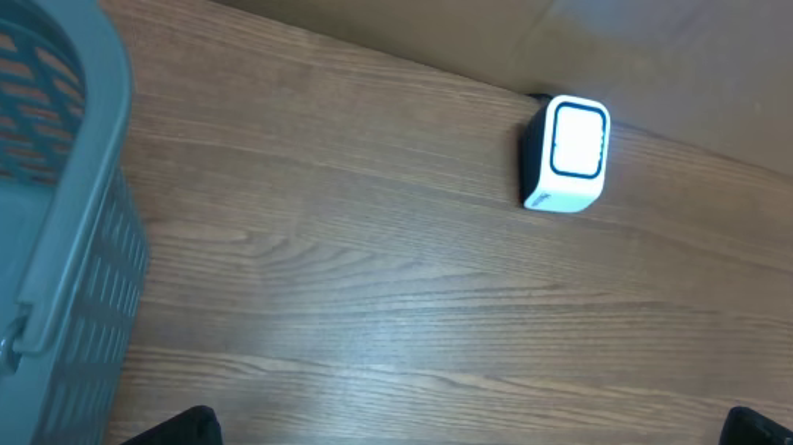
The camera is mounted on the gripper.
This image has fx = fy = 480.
**Is the basket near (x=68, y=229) to your left, gripper-wise?**
yes

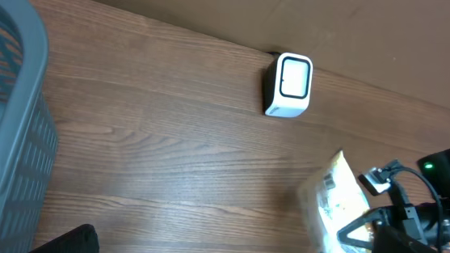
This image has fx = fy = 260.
**Is the basket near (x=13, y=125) to your left, gripper-wise?**
yes

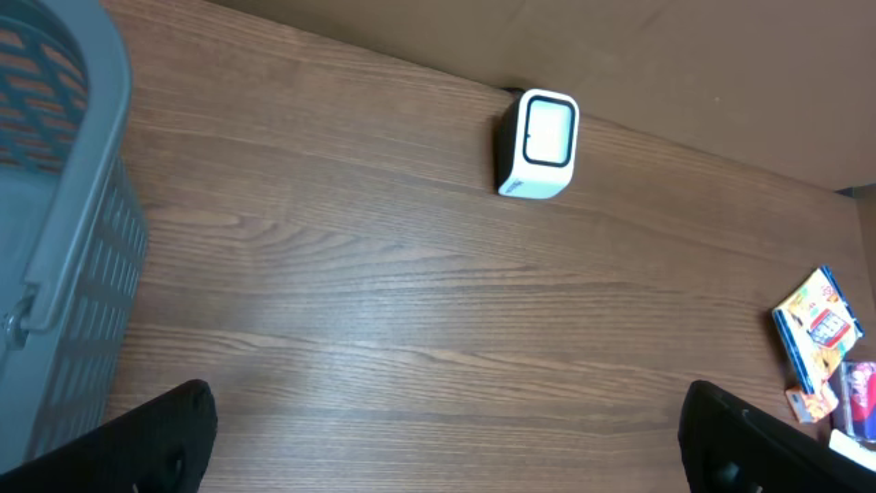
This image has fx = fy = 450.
**Is the basket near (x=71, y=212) to your left, gripper-wise?**
yes

